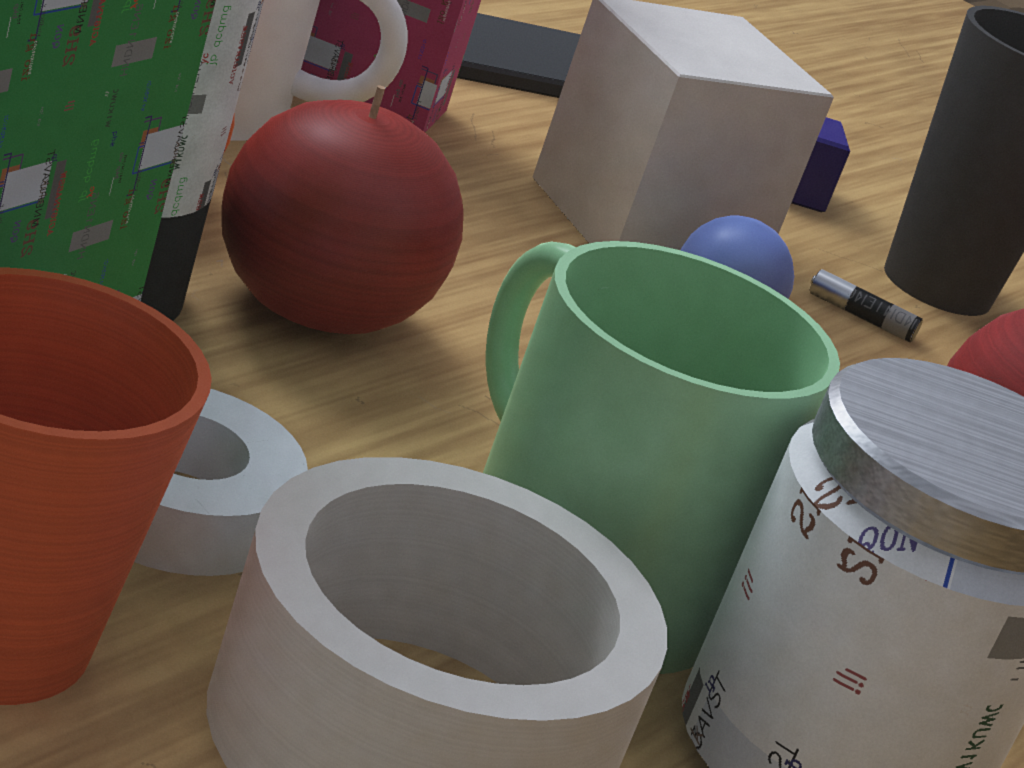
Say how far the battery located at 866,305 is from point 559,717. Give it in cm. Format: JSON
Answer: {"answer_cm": 39.3}
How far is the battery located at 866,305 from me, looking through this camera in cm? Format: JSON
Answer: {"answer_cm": 81.1}
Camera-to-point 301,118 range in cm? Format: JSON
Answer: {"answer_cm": 64.8}
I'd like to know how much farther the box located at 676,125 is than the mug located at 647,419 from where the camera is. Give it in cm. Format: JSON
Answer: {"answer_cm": 23.6}
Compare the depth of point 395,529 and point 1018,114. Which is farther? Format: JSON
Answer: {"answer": "point 1018,114"}
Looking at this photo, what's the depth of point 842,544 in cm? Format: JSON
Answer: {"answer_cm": 48.7}
